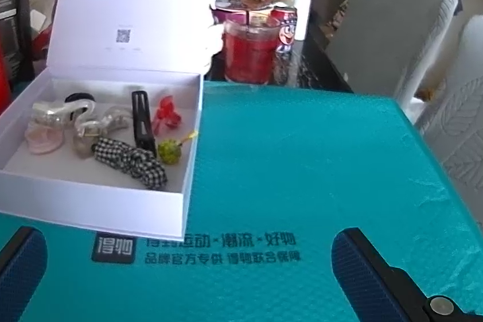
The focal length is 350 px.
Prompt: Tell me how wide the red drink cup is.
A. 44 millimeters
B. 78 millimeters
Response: B.

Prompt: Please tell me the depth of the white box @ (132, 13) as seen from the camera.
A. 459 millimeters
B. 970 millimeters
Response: A.

